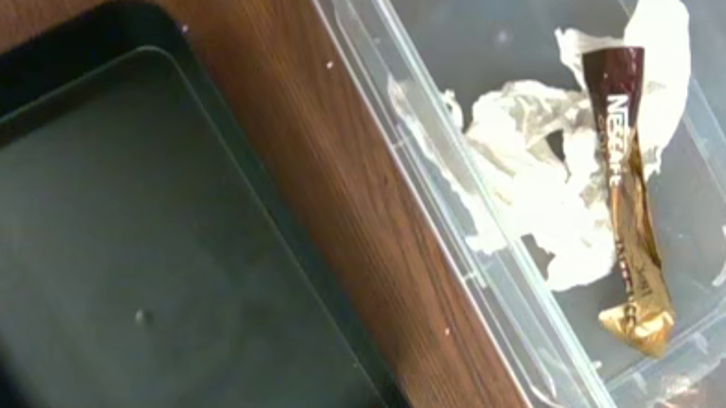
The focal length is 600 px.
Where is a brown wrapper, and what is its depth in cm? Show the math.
Position in the image: (640, 320)
Edge pixels: (619, 48), (638, 348)
Apparent size = √((638 − 619)² + (348 − 48)²) = 301 px
Physical size ≈ 16.8 cm
Distance from the camera = focal length × physical size / apparent size = 600 × 16.8 / 301 = 33.5 cm
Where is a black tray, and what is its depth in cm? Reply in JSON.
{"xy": [65, 259], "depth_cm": 30.9}
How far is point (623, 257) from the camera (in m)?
0.329
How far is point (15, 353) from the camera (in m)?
0.302
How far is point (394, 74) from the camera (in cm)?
29.8
